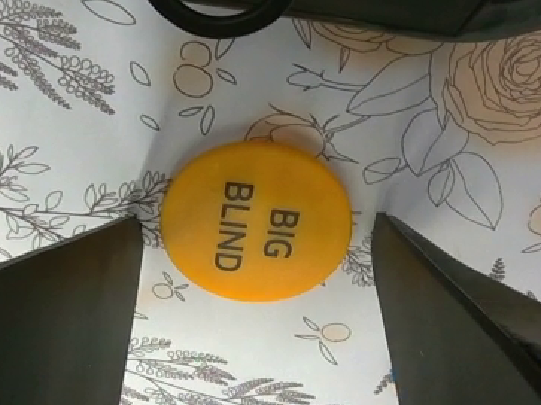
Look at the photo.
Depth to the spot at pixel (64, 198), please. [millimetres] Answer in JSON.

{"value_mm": 147}

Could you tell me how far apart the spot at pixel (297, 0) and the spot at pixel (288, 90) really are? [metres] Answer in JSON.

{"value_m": 0.032}

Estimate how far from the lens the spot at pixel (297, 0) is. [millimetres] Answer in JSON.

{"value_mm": 100}

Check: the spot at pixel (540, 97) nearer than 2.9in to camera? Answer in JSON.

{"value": false}

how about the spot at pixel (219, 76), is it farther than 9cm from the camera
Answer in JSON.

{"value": true}

